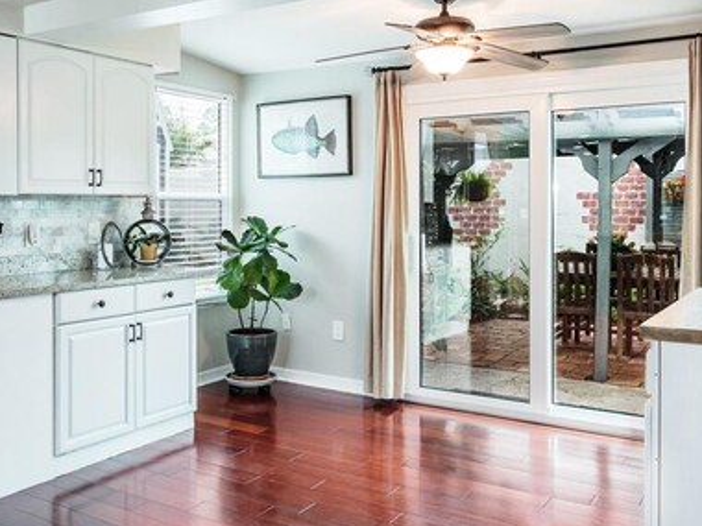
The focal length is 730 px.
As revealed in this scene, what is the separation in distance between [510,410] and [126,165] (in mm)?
2743

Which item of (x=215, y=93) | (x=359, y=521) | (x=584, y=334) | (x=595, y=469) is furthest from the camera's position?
(x=215, y=93)

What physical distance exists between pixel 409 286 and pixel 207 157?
1770mm

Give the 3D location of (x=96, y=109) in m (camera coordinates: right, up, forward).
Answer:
(-1.42, 0.86, 4.03)

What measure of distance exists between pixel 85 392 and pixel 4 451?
17.5 inches

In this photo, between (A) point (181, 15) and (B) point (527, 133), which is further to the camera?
(B) point (527, 133)

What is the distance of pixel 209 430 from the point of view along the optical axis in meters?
4.24

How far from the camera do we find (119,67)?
13.6 ft

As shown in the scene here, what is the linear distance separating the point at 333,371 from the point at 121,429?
1.78 metres

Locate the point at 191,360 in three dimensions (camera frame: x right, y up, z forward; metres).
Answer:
(-0.90, -0.55, 4.16)

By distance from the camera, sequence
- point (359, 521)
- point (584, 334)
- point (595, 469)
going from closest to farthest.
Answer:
1. point (359, 521)
2. point (595, 469)
3. point (584, 334)

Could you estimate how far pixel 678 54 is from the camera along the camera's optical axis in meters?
3.89

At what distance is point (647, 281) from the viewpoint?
4171mm

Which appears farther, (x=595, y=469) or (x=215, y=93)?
(x=215, y=93)

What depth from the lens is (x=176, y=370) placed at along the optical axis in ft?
13.3

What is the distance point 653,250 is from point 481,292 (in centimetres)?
107

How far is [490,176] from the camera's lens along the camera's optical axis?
4.60 m

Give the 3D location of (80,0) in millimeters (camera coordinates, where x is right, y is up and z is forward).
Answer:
(-1302, 1262, 3424)

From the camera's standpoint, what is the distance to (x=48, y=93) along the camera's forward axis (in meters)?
3.80

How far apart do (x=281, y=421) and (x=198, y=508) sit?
50.4 inches

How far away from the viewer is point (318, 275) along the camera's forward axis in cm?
524

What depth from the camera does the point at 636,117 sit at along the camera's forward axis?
412 centimetres

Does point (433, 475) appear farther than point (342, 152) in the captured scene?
No
